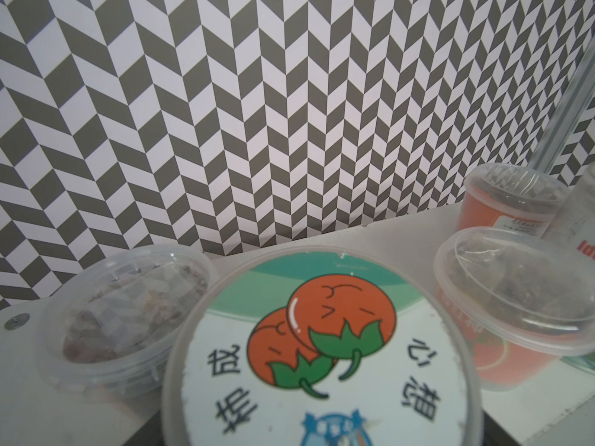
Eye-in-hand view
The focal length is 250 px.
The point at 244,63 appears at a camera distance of 27.3cm.
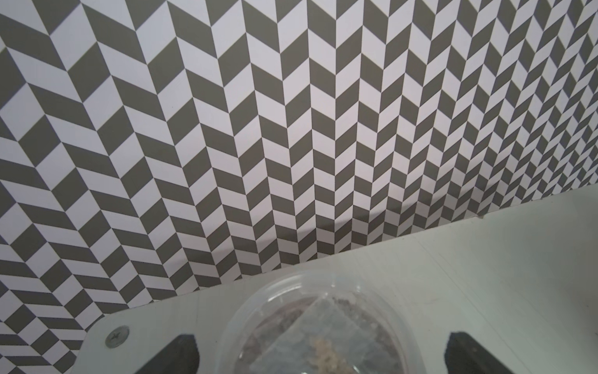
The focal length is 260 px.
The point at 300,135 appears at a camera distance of 28.4cm.
